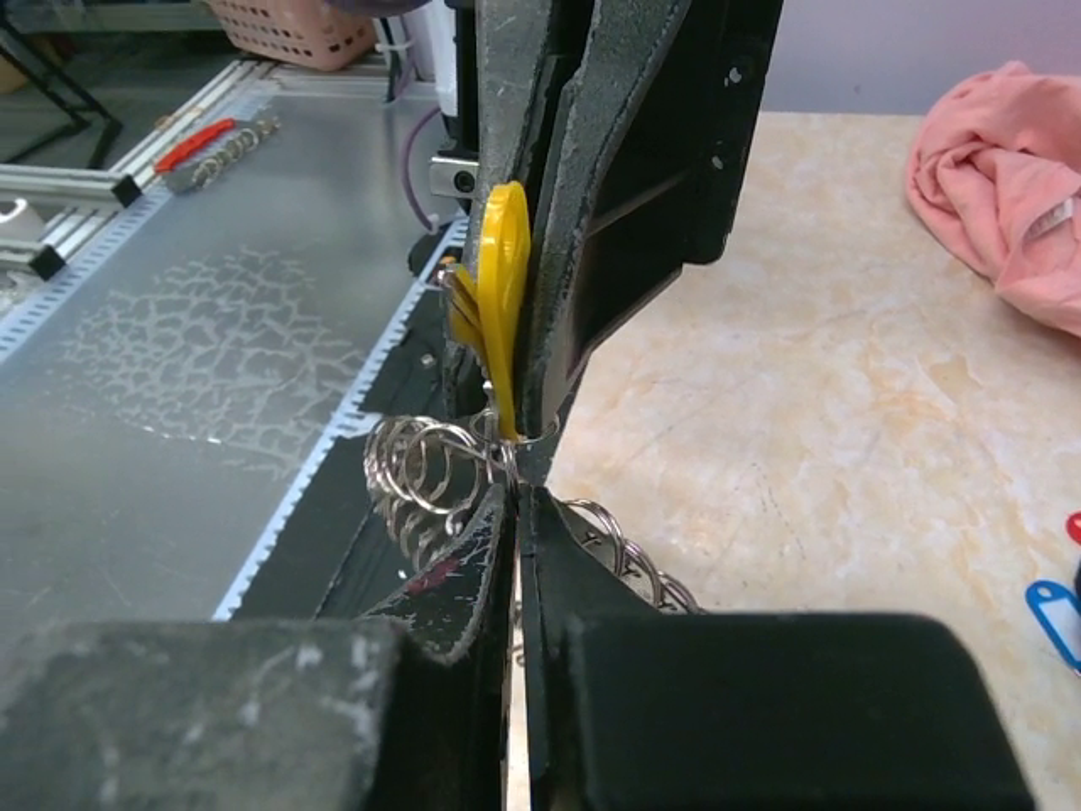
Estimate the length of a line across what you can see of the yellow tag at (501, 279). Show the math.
Real size ≈ 3.1 cm
Edges: (494, 398), (508, 182)
Size in the image = sqrt((508 - 494)^2 + (398 - 182)^2) = 216 px
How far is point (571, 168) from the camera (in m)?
0.104
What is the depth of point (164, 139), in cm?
79.1
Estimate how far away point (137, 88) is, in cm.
276.6
